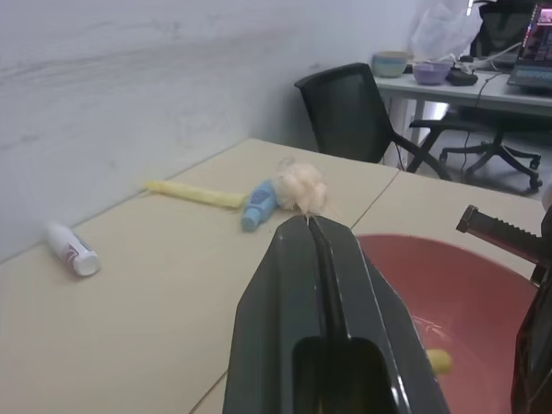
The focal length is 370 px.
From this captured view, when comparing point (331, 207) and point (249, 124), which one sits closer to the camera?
point (331, 207)

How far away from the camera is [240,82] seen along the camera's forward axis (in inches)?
34.25

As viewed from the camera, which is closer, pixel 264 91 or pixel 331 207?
pixel 331 207

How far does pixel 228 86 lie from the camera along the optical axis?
2.763 feet

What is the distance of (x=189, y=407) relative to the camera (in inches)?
12.85

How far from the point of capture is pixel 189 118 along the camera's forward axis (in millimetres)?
778

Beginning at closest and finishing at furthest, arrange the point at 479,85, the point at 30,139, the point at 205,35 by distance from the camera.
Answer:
the point at 30,139, the point at 205,35, the point at 479,85

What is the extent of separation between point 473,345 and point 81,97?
2.084ft

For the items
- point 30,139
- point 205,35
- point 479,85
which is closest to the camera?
point 30,139

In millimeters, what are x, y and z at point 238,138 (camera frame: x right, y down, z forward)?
(-95, -171, 910)

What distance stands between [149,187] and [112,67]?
8.69 inches

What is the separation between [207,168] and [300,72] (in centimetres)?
44.7

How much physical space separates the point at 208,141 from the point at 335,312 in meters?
0.809

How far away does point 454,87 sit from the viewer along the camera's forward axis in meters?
1.085

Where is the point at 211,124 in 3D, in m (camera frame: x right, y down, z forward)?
(-0.148, -0.190, 0.832)

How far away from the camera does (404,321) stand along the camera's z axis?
0.207ft

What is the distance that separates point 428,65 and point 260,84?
55.6cm

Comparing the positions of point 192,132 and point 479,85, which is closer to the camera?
point 192,132

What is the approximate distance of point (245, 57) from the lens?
86.0 centimetres

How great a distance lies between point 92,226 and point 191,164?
271 millimetres

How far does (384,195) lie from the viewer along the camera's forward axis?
0.645 metres

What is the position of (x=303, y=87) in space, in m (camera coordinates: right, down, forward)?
(0.072, -0.315, 0.950)

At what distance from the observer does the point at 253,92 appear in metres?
0.911
